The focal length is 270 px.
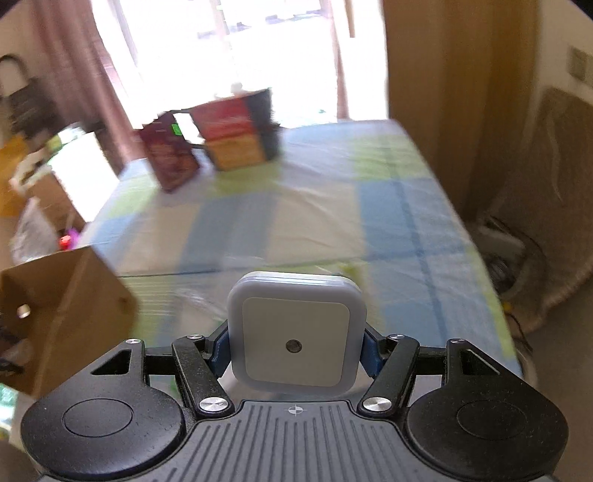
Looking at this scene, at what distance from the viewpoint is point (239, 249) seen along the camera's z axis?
1.385ft

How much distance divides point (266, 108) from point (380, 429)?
0.514 meters

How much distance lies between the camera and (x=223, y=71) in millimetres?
1455

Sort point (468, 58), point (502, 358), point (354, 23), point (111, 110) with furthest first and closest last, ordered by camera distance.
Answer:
point (111, 110)
point (354, 23)
point (468, 58)
point (502, 358)

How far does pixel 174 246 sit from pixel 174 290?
0.312 ft

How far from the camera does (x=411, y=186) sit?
0.458 meters

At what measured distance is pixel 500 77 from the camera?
513 millimetres

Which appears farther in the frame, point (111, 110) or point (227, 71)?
point (227, 71)

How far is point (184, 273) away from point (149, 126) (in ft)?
1.019

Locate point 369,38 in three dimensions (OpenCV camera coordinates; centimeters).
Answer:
(20.4, -56.9, 61.0)

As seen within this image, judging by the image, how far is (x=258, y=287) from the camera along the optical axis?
0.355ft

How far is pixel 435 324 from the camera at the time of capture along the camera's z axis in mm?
288

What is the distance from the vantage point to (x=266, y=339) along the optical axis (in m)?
0.111

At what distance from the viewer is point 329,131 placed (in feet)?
2.086

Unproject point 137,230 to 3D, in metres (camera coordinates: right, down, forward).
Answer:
(-0.323, -0.025, 0.504)

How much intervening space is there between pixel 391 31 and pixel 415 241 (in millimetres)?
508

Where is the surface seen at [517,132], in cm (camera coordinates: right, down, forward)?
(69.6, -35.6, 62.2)

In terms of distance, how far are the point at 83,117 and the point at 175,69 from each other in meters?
0.723

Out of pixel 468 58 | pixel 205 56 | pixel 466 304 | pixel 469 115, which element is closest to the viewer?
pixel 466 304

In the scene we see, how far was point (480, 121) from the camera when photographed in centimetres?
62.7

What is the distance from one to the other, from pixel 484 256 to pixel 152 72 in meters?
2.014

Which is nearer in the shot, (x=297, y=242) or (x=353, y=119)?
(x=297, y=242)

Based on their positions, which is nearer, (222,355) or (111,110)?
(222,355)
